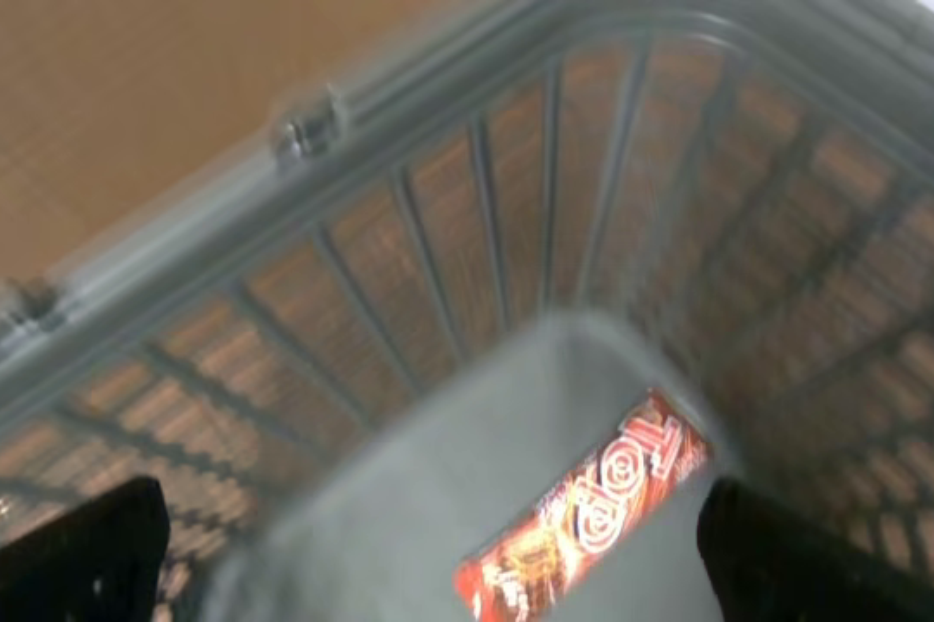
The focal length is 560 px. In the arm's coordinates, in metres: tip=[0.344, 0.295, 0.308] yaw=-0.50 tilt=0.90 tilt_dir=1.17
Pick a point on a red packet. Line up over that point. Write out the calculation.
Red packet: pixel (514, 579)
Going straight down, the gripper lands at: (477, 559)
Offset right in the picture: about 0.022 m
Offset up in the picture: about -0.011 m
Picture right, in the arm's axes = (cos(yaw), sin(yaw)) = (cos(-0.50), sin(-0.50)) = (0.878, -0.479)
Picture up, in the arm's axes = (-sin(yaw), cos(yaw)) = (0.479, 0.878)
Move = offset right * picture right + offset up * picture up = 0.022 * (0.878, -0.479) + (-0.011) * (0.479, 0.878) = (0.014, -0.020) m
New position = tip + move = (0.344, 0.295) + (0.014, -0.020) = (0.358, 0.275) m
Length of the move = sqrt(0.014^2 + (-0.020)^2) = 0.024 m
Lined up to begin with (within 0.02 m)? 0.024 >= 0.02, so no
